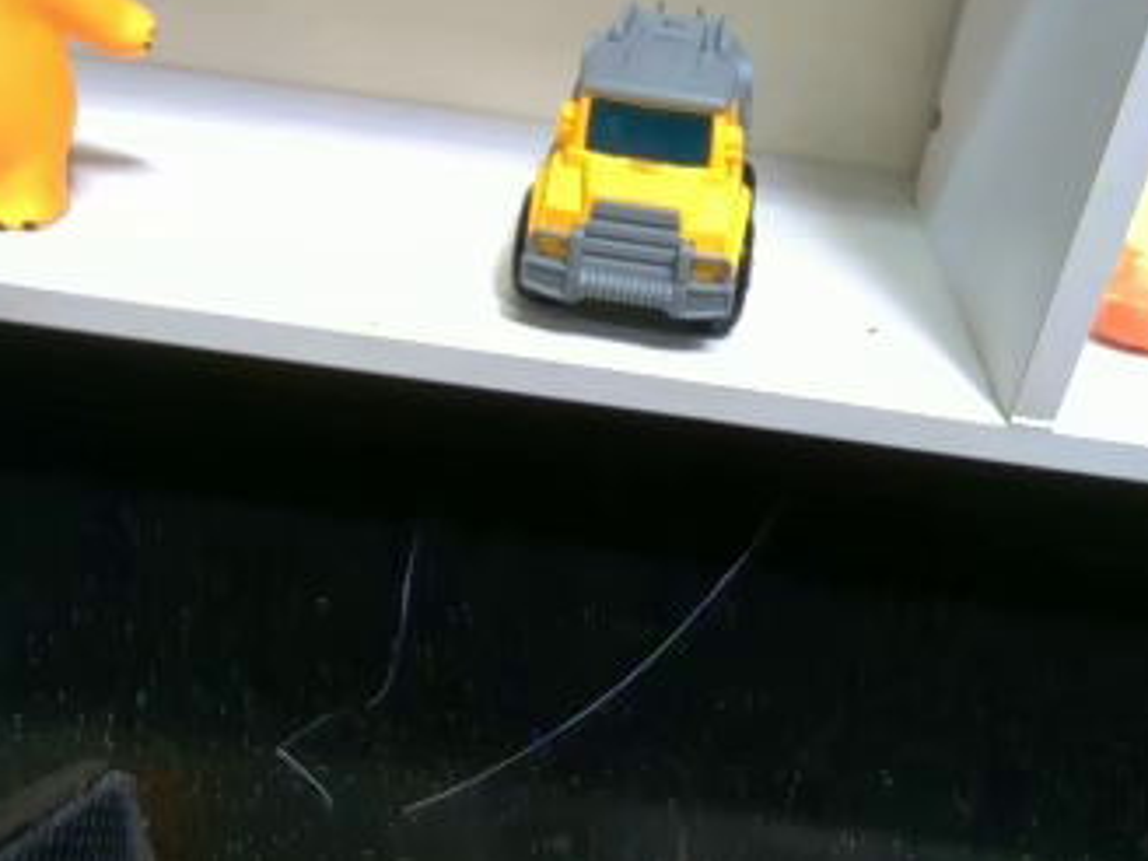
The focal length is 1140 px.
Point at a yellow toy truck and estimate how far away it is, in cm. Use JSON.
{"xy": [635, 229], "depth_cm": 29.6}
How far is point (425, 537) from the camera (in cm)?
38.3
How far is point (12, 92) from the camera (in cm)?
30.5
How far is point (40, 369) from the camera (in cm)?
43.8
